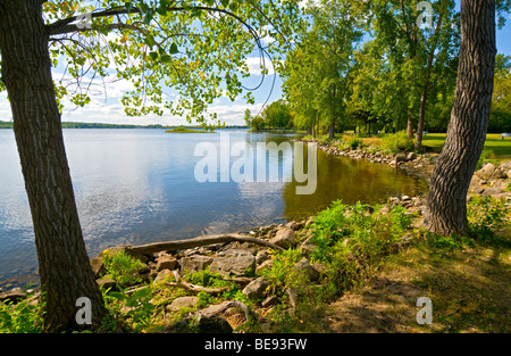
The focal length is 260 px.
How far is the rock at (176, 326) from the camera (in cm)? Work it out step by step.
Edge pixels: (161, 331), (192, 331)
Actual span ~ 33.4 cm
Span in the image = 192 - 161 = 31 px
Distance from the camera = focal length * actual span / span in the image = 260 * 33.4 / 31 = 280.1 cm
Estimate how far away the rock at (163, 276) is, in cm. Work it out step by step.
Edge pixels: (153, 280), (171, 275)
Actual span ~ 37.1 cm
Span in the image = sqrt((171 - 153)**2 + (280 - 275)**2) = 19 px
Distance from the camera = focal length * actual span / span in the image = 260 * 37.1 / 19 = 507.7 cm
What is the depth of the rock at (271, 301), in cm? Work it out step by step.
Edge pixels: (261, 304), (279, 298)
Actual span ~ 28.1 cm
Span in the image = sqrt((279 - 261)**2 + (304 - 298)**2) = 19 px
Distance from the camera = focal length * actual span / span in the image = 260 * 28.1 / 19 = 384.5 cm
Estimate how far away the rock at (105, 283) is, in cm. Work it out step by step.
Edge pixels: (96, 282), (116, 282)
Actual span ~ 36.1 cm
Span in the image = 116 - 96 = 20 px
Distance from the camera = focal length * actual span / span in the image = 260 * 36.1 / 20 = 469.3 cm
